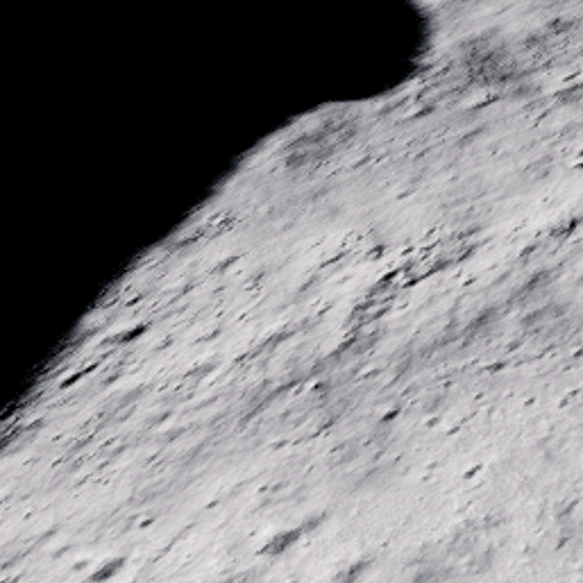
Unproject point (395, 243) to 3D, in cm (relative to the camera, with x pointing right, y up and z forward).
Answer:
(256, 104, 2110)

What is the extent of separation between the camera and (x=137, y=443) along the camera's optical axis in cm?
1618

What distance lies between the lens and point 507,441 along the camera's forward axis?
13.4m

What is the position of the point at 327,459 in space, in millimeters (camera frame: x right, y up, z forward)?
(672, -3295, 14180)

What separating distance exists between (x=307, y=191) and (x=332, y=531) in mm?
15013

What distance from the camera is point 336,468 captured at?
13.9 metres

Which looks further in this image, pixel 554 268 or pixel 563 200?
pixel 563 200

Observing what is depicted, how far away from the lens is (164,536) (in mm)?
13308

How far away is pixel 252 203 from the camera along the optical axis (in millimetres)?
25890

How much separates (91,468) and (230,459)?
343cm

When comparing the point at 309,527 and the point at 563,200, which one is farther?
the point at 563,200

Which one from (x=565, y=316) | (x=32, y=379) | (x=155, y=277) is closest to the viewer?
(x=565, y=316)

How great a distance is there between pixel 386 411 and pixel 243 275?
26.3 feet

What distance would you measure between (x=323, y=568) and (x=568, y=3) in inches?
1253

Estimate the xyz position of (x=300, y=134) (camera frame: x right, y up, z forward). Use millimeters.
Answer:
(18, 5671, 30554)

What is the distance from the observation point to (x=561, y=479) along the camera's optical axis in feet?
40.5

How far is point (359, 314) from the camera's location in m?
18.5

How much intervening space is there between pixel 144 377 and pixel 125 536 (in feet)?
18.6

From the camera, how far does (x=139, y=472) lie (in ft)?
49.9

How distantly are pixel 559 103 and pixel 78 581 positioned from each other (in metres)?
22.0

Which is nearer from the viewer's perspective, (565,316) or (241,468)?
(241,468)

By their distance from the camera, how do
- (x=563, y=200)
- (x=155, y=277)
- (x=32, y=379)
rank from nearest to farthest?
(x=32, y=379)
(x=563, y=200)
(x=155, y=277)

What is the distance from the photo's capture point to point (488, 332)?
54.2 feet
